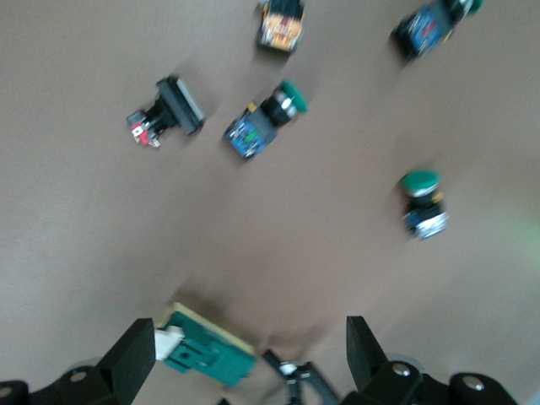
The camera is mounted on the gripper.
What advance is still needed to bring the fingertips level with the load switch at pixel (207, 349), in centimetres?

17.1

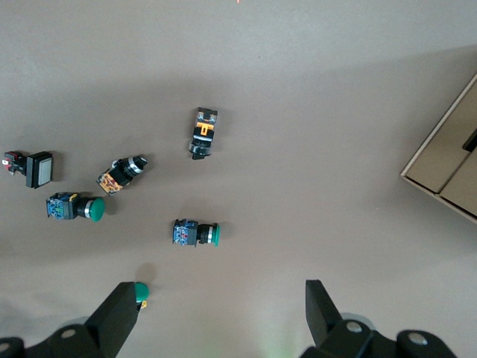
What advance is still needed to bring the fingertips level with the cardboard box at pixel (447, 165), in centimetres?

26.4

